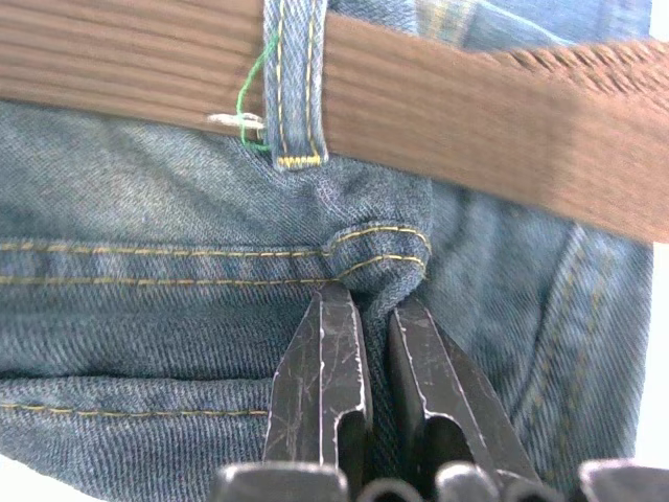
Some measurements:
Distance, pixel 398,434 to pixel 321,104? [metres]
0.073 m or so.
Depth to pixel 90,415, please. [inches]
It's 3.2 in away.
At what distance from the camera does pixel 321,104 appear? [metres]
Maybe 0.097 m.
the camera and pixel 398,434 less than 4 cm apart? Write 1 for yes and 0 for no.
0
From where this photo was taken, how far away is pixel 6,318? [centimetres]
Looks like 8.6 cm.
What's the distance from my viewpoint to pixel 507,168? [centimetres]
About 10.3 cm from the camera.
